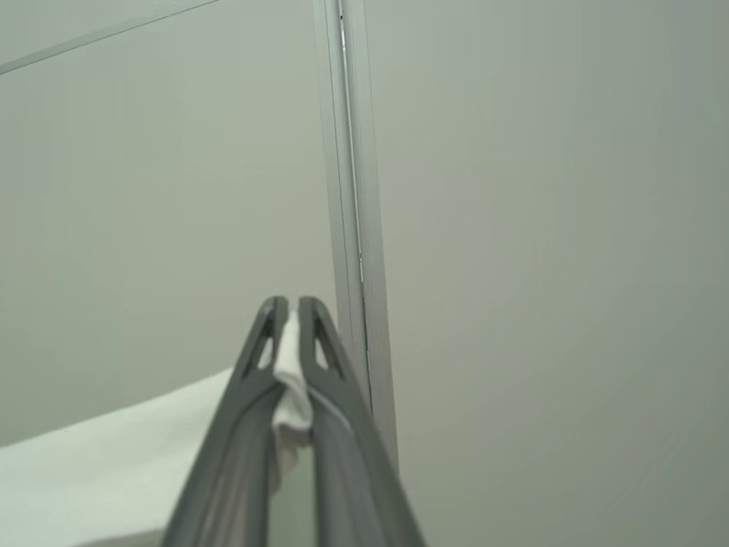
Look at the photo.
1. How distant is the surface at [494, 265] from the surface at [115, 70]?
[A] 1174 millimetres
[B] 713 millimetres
B
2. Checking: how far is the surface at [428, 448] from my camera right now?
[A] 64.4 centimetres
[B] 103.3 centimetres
A
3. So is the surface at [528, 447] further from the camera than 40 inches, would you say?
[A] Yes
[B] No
B
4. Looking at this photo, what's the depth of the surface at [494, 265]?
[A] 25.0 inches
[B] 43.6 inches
A
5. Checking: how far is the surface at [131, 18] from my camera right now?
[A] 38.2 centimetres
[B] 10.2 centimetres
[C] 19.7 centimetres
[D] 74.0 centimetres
D
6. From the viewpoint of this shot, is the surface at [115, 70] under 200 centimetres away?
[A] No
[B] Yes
B
